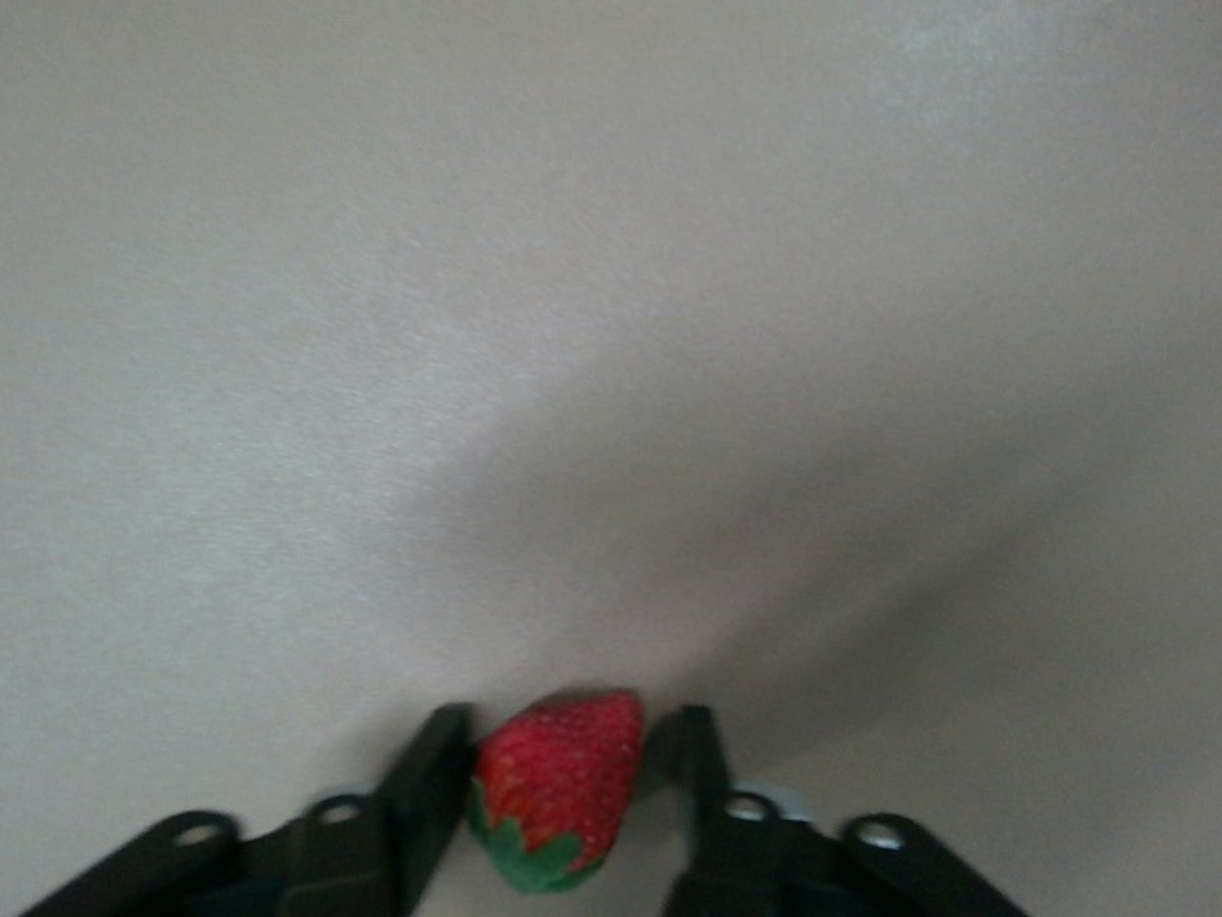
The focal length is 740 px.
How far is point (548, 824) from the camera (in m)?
0.124
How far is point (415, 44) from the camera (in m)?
0.150
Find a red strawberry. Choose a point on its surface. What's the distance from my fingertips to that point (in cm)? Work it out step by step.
Where the fingertips would meet: pixel (570, 746), depth ≈ 16.4 cm
Red strawberry: pixel (558, 768), depth ≈ 12.9 cm
Forward = object depth − fingertip depth = 12.9 − 16.4 = -3.5 cm
Right of the fingertips ≈ 0.0 cm
Down from the fingertips ≈ -1.0 cm
Straight-line distance = √(forward² + right² + down²) = √((-3.5)² + 0.0² + (-1.0)²) = 3.6 cm
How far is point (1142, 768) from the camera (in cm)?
15.7
